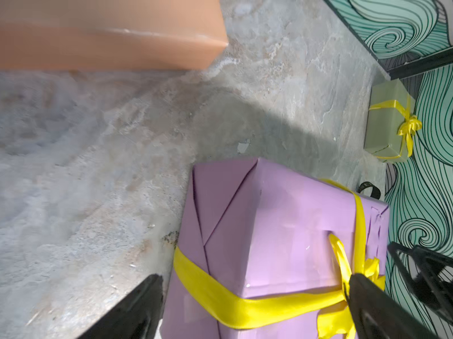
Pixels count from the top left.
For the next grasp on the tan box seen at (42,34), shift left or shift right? left
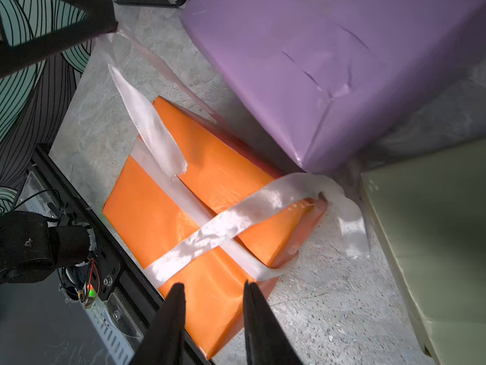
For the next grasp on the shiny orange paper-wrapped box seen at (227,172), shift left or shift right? right
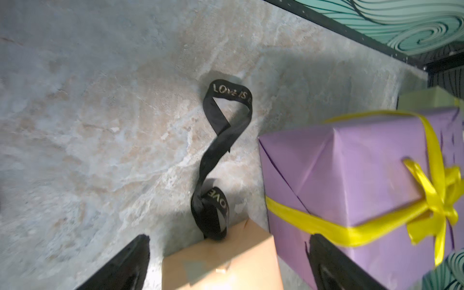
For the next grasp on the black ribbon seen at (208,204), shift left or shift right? left
